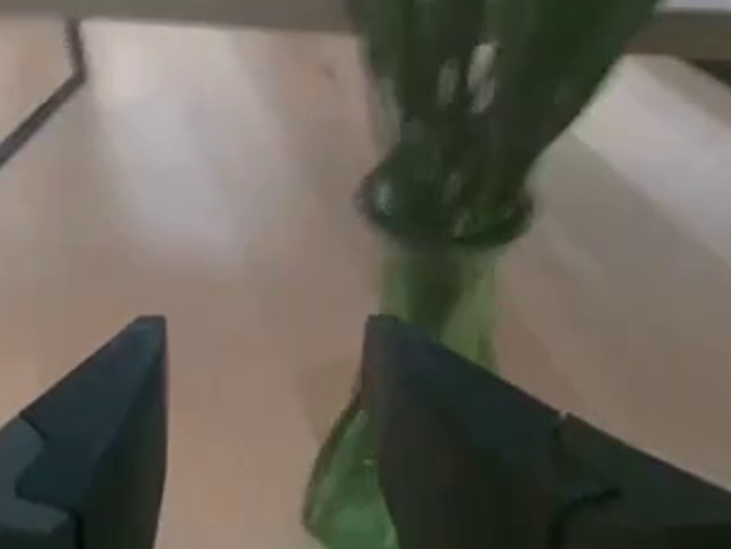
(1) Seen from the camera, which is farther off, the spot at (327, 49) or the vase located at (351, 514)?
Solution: The spot at (327, 49) lies farther out.
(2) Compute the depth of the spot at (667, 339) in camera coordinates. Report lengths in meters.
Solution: Estimated at 0.33 m.
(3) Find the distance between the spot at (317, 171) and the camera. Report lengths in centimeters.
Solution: The depth is 41 cm.
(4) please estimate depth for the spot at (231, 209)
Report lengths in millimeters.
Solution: Estimated at 382 mm.
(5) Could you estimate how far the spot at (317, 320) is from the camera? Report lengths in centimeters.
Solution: Somewhere near 33 cm.
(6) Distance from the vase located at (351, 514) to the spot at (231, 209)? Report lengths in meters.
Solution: Roughly 0.19 m.
